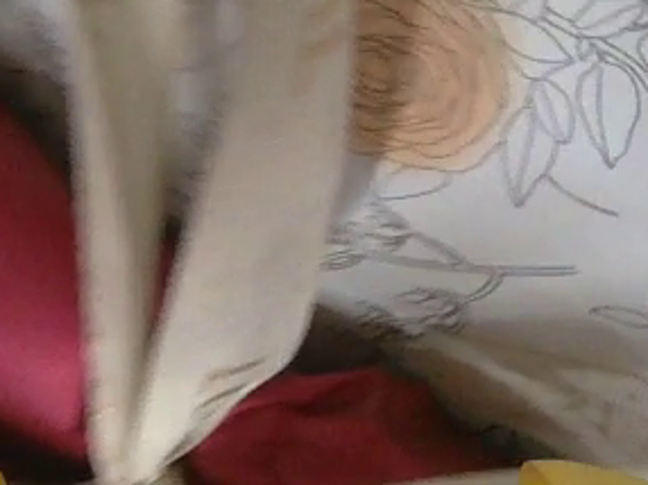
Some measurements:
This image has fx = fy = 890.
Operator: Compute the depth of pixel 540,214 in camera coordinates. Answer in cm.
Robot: I'd estimate 14.2 centimetres.
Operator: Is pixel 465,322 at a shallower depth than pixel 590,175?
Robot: Nope.
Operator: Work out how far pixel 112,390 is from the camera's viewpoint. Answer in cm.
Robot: Roughly 14.1 centimetres from the viewpoint.
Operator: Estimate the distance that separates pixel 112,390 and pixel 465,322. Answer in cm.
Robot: Looks like 6.7 centimetres.
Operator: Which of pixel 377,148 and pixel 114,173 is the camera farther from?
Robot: Pixel 377,148 is more distant.
